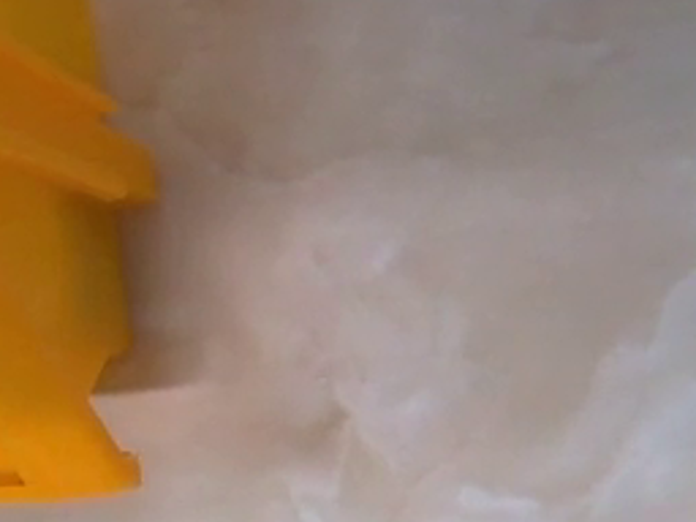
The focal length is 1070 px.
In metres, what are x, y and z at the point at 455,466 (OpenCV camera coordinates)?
(0.018, 0.035, 0.184)

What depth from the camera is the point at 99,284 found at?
18.9cm

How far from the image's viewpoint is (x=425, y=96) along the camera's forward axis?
193 mm

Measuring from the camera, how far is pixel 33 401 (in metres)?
0.156

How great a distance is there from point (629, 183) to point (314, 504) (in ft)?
0.255

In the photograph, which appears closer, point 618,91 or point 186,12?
point 618,91

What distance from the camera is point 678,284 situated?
0.585 feet

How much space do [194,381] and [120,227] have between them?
34 mm

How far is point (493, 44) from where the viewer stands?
7.51 inches

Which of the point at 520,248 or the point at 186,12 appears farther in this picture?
the point at 186,12

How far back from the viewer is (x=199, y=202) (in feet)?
0.662

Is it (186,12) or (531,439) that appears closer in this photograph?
(531,439)

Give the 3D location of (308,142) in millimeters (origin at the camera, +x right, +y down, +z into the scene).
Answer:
(-7, -22, 198)

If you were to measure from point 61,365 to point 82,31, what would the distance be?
0.074 m

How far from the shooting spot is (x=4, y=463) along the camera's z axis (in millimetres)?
169

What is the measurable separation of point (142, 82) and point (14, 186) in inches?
2.26

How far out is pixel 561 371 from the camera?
7.15 inches

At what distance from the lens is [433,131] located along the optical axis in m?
0.192

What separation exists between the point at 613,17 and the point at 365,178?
0.050 metres

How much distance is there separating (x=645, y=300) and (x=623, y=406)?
18mm

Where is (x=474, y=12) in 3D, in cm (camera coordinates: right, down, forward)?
(2.2, -4.4, 19.2)
